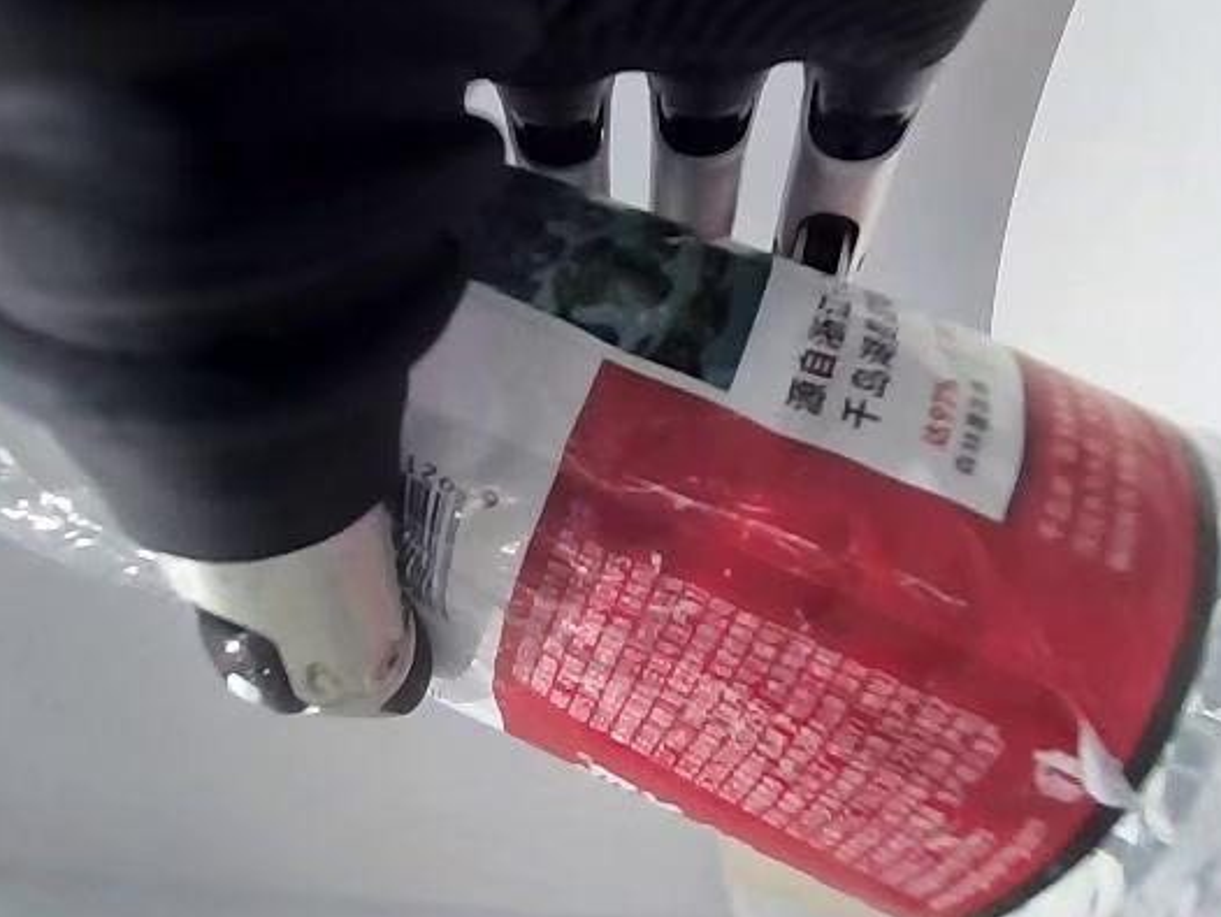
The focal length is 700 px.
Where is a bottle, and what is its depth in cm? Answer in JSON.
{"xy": [850, 583], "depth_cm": 8.2}
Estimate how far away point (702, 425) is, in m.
0.084
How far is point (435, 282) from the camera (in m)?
0.062
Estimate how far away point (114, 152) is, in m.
0.045
